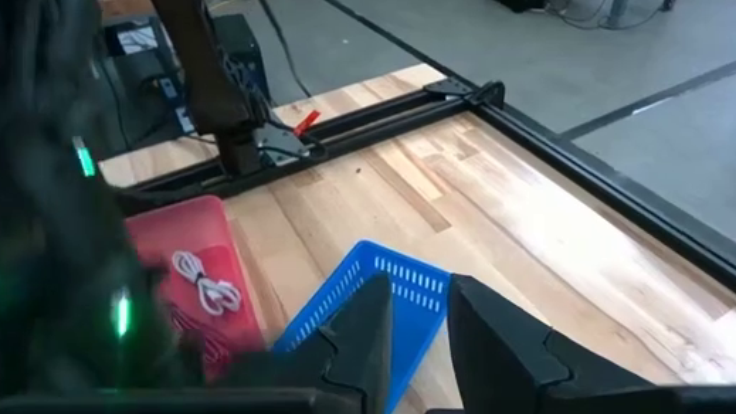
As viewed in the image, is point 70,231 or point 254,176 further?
point 254,176

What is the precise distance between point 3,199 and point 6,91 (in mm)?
31

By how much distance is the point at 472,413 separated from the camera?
8.7 centimetres

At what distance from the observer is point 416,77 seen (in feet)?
2.77

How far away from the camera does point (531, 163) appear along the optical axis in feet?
2.10

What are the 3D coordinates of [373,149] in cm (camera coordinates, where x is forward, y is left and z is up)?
(69.0, -0.9, 8.5)

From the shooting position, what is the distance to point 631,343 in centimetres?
42.3

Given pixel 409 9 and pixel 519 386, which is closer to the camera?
pixel 519 386

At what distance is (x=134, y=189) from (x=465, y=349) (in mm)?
628

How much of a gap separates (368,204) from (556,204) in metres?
0.24

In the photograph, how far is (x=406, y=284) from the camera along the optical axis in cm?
46.2

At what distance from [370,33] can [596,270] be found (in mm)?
3042

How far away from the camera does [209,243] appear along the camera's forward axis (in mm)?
556

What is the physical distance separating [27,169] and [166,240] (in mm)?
422

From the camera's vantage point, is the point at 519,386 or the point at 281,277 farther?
the point at 281,277

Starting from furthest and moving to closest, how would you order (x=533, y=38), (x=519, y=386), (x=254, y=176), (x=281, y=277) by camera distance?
1. (x=533, y=38)
2. (x=254, y=176)
3. (x=281, y=277)
4. (x=519, y=386)

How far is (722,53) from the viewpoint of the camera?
2699 mm

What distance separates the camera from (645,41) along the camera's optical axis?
2.89m

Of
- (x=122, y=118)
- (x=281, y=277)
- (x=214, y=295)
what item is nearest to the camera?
(x=214, y=295)

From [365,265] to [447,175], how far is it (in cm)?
21.8

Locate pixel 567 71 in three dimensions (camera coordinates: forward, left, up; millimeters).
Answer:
(2664, -1167, 790)

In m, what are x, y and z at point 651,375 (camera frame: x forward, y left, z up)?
(0.399, -0.255, -0.151)

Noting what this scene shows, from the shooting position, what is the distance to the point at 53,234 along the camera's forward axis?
149mm
